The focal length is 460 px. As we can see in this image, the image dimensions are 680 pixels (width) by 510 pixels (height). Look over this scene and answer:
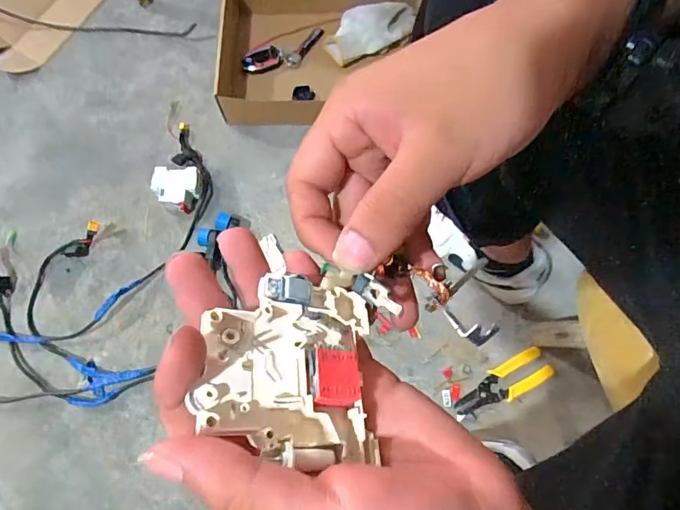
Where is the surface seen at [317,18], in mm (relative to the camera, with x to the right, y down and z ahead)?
(-46, -482, 992)

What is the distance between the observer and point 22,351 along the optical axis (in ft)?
2.453

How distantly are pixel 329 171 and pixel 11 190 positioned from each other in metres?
0.833

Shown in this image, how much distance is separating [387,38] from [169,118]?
43.8 centimetres

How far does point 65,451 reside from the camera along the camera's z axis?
668 mm

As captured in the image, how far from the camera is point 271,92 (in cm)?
85.3

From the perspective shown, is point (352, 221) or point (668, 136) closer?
point (352, 221)

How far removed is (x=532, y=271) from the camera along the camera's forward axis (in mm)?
666

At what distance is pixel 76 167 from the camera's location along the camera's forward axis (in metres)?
0.820

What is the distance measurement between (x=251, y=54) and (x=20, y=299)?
60.7 cm

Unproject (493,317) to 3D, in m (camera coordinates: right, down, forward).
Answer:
(0.254, 0.105, 0.751)

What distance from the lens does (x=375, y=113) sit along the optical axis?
0.188 metres

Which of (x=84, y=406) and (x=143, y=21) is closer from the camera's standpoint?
(x=84, y=406)

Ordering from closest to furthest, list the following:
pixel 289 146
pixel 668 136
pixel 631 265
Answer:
pixel 668 136 → pixel 631 265 → pixel 289 146

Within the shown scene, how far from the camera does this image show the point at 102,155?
0.835 m

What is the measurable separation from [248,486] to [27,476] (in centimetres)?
74.2

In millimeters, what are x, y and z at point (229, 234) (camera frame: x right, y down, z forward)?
(-45, -8, 189)

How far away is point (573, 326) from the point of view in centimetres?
63.2

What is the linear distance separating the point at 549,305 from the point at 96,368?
746mm

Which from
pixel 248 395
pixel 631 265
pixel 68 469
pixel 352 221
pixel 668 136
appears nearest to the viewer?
pixel 248 395

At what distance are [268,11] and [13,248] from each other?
662 millimetres

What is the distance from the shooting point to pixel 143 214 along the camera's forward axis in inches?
32.08

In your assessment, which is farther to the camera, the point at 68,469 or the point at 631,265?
the point at 68,469
